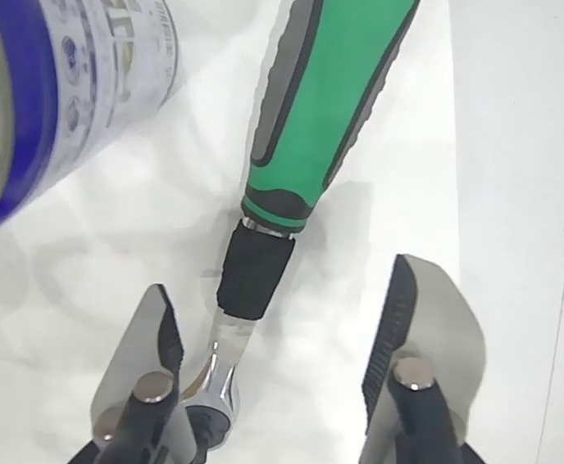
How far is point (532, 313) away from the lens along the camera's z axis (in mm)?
912

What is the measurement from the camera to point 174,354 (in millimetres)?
98

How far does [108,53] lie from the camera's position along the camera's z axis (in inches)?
2.56

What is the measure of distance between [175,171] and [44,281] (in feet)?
0.223

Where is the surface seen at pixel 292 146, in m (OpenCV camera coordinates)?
(0.002, -0.023, 0.114)

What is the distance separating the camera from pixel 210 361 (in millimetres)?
154

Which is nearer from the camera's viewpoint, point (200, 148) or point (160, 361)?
point (160, 361)

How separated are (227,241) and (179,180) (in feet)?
0.090

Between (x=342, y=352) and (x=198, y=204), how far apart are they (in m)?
0.090

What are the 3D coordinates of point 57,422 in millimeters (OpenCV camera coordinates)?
(-108, 93, 183)

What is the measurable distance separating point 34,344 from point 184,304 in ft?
0.219

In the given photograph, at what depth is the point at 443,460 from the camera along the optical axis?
0.216 ft

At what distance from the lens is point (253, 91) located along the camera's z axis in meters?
0.125

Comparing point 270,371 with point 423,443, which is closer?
point 423,443

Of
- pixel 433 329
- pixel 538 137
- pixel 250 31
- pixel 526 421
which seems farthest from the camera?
pixel 526 421

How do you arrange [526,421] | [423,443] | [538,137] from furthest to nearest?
[526,421]
[538,137]
[423,443]

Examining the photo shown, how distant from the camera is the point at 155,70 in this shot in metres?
0.098

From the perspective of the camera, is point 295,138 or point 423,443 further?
point 295,138

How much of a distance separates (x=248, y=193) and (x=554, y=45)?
79.8 centimetres

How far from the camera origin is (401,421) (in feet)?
0.239

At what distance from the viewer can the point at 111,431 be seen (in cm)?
7.7

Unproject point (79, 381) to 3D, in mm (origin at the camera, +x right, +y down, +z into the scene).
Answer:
(-91, 68, 171)

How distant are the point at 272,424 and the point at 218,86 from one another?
0.157m
